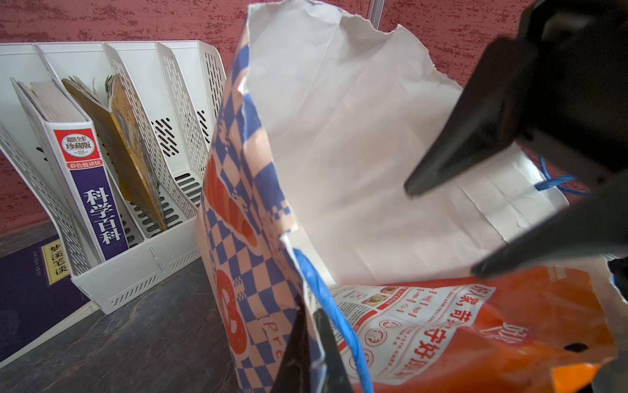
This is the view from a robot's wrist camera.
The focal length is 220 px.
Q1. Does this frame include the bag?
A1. yes

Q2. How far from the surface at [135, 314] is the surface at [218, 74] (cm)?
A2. roughly 42.7cm

